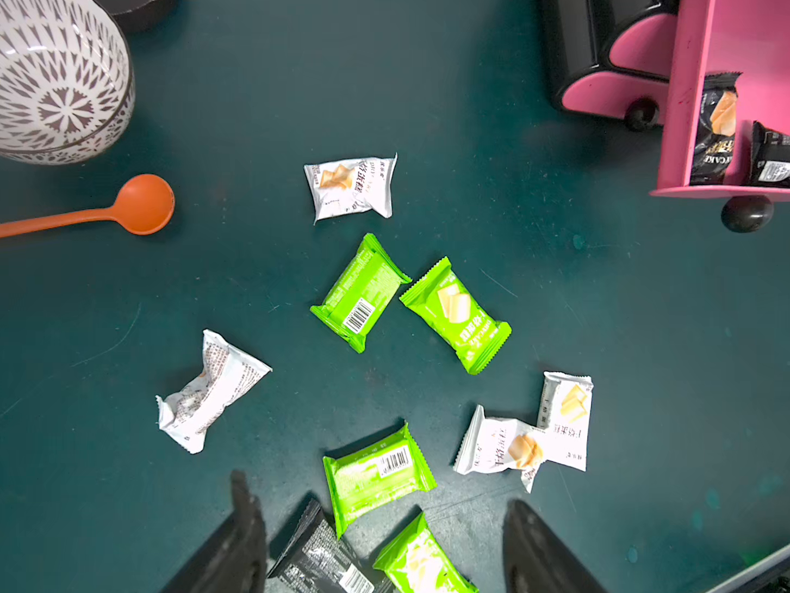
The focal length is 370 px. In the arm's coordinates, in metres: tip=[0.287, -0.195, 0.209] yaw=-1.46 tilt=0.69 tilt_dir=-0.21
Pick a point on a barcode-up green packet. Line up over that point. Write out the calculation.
Barcode-up green packet: pixel (386, 471)
Where the gripper would land: (320, 430)
Error right in the image ≈ 0.048 m
Error up in the image ≈ -0.028 m
Image right, in the arm's axes = (cos(yaw), sin(yaw)) = (cos(-1.46), sin(-1.46)) = (0.111, -0.994)
Image up, in the arm's axes = (-sin(yaw), cos(yaw)) = (0.994, 0.111)
Move = error right × image right + error up × image up = 0.048 × (0.111, -0.994) + (-0.028) × (0.994, 0.111) = (-0.023, -0.051) m
New position = tip + move = (0.287, -0.195) + (-0.023, -0.051) = (0.264, -0.246) m
Length of the move = √((-0.023)² + (-0.051)²) = 0.056 m
Lined up before the move (within 0.02 m)? 0.056 ≥ 0.02, so no
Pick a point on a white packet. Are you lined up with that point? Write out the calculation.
White packet: pixel (234, 370)
Where the gripper would land: (320, 430)
Error right in the image ≈ -0.063 m
Error up in the image ≈ 0.042 m
Image right, in the arm's axes = (cos(yaw), sin(yaw)) = (cos(-1.46), sin(-1.46)) = (0.111, -0.994)
Image up, in the arm's axes = (-sin(yaw), cos(yaw)) = (0.994, 0.111)
Move = error right × image right + error up × image up = -0.063 × (0.111, -0.994) + 0.042 × (0.994, 0.111) = (0.035, 0.067) m
New position = tip + move = (0.287, -0.195) + (0.035, 0.067) = (0.322, -0.128) m
Length of the move = √(0.035² + 0.067²) = 0.076 m
Lined up (within 0.02 m)? 0.076 ≥ 0.02, so no
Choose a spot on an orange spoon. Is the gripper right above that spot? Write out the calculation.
Orange spoon: pixel (143, 209)
Where the gripper would land: (320, 430)
Error right in the image ≈ -0.132 m
Error up in the image ≈ 0.150 m
Image right, in the arm's axes = (cos(yaw), sin(yaw)) = (cos(-1.46), sin(-1.46)) = (0.111, -0.994)
Image up, in the arm's axes = (-sin(yaw), cos(yaw)) = (0.994, 0.111)
Move = error right × image right + error up × image up = -0.132 × (0.111, -0.994) + 0.150 × (0.994, 0.111) = (0.134, 0.148) m
New position = tip + move = (0.287, -0.195) + (0.134, 0.148) = (0.421, -0.047) m
Length of the move = √(0.134² + 0.148²) = 0.200 m
Lined up (within 0.02 m)? 0.200 ≥ 0.02, so no
